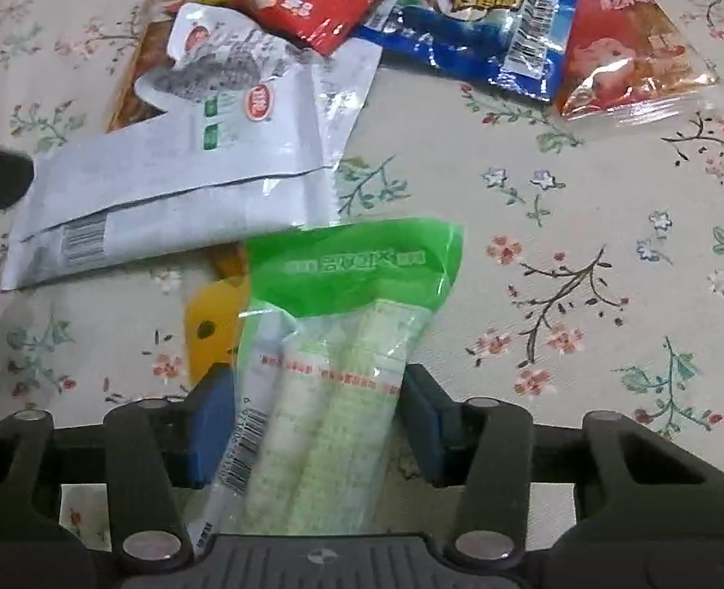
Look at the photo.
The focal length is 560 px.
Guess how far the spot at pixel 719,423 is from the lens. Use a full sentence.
The z-distance from the camera to the spot at pixel 719,423 is 15.6 cm.
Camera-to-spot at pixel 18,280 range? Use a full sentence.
The camera depth at the spot at pixel 18,280 is 19.2 cm.
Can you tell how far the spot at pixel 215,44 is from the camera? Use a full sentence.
Looking through the camera, the spot at pixel 215,44 is about 19.8 cm away.
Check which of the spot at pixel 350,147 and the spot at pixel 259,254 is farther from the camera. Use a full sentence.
In this photo, of the spot at pixel 350,147 and the spot at pixel 259,254, the more distant one is the spot at pixel 350,147.
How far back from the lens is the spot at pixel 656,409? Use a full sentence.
The spot at pixel 656,409 has a depth from the camera of 16.0 cm.
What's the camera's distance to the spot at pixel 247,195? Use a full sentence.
Looking through the camera, the spot at pixel 247,195 is about 17.6 cm away.
